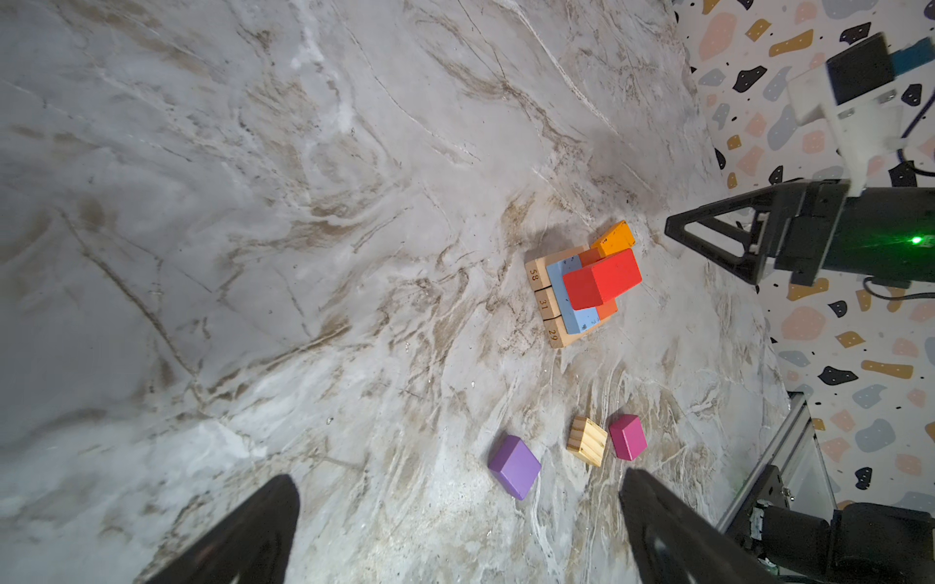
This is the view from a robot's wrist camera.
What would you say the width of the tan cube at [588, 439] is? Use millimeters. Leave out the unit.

34

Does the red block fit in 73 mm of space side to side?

yep

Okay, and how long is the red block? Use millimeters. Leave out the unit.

67

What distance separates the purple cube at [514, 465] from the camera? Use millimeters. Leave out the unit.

244

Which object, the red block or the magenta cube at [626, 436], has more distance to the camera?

magenta cube

